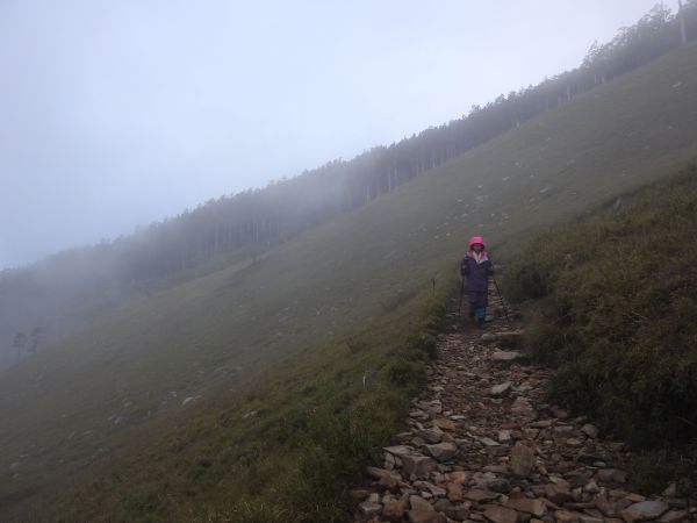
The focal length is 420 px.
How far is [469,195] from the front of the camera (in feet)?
171

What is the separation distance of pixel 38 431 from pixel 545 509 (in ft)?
132

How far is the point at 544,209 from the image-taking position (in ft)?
109

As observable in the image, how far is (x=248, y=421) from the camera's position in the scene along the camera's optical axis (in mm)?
12953

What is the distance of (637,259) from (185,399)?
25.9m

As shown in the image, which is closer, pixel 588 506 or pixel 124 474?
pixel 588 506

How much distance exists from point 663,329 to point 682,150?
34.4 metres

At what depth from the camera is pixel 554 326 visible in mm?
9039

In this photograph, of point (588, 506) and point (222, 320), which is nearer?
point (588, 506)

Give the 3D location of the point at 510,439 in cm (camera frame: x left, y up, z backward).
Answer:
(-251, -277, -648)

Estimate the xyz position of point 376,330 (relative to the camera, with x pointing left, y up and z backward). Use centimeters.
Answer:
(-107, -260, -1573)

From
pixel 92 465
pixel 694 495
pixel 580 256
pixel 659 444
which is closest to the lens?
pixel 694 495

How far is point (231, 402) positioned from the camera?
16984 mm

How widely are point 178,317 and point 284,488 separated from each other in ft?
187

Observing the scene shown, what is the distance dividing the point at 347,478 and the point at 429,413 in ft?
7.60

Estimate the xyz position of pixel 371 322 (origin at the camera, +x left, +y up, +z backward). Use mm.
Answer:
(-1054, -2838, -19438)

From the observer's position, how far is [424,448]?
20.7ft

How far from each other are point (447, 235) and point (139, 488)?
1346 inches

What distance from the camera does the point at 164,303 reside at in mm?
74188

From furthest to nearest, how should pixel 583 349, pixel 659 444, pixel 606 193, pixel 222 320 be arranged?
pixel 222 320 > pixel 606 193 > pixel 583 349 > pixel 659 444

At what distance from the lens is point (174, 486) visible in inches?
449

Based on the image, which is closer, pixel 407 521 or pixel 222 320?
pixel 407 521

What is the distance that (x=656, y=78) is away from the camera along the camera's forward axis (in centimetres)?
5969
